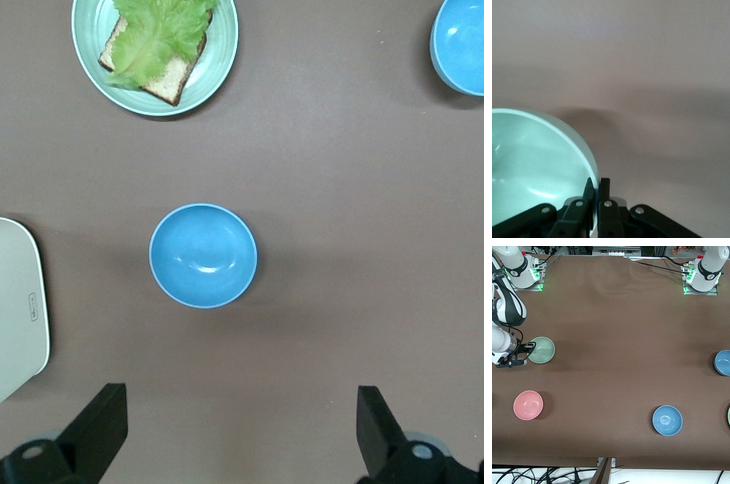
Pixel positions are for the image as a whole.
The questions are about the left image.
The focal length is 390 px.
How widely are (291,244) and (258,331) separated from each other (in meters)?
0.137

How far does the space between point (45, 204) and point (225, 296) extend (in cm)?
27.8

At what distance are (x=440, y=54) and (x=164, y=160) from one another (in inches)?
14.67

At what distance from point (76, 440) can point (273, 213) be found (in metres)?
0.436

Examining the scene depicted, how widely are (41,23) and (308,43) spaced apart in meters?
0.337

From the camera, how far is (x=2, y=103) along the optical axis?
52.9 centimetres

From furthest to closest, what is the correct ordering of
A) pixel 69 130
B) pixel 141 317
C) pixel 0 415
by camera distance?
pixel 0 415, pixel 141 317, pixel 69 130

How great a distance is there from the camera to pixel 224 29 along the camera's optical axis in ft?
1.587

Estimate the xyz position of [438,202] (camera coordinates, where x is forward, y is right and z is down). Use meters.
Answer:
(0.514, 0.267, -0.054)

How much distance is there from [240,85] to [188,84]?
6.5 cm

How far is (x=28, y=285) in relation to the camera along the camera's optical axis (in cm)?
52.3

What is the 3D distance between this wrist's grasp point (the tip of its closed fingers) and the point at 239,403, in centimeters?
45.9

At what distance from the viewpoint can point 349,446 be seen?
1.930 ft

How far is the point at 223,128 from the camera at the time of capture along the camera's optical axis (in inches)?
20.32

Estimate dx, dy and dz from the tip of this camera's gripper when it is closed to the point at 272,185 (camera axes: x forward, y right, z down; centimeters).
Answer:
(36.1, 4.1, -13.9)

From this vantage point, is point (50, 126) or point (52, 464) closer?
point (52, 464)

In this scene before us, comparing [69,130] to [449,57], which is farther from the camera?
[69,130]

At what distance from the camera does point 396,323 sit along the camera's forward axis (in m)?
0.548

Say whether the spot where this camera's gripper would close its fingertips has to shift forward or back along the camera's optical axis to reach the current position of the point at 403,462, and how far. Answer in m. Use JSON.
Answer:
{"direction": "back", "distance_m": 0.067}

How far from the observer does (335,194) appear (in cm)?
52.1

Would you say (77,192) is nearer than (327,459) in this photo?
Yes

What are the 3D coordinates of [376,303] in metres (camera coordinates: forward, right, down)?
(0.545, 0.192, 0.088)

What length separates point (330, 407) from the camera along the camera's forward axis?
57.8 centimetres

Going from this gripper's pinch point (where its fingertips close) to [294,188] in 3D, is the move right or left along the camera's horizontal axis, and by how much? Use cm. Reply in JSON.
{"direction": "right", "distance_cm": 6.9}

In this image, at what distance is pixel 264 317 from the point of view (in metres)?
0.559

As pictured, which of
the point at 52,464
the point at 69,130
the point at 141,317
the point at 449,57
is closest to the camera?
the point at 52,464

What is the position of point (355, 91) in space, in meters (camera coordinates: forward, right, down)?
(0.496, 0.147, -0.195)
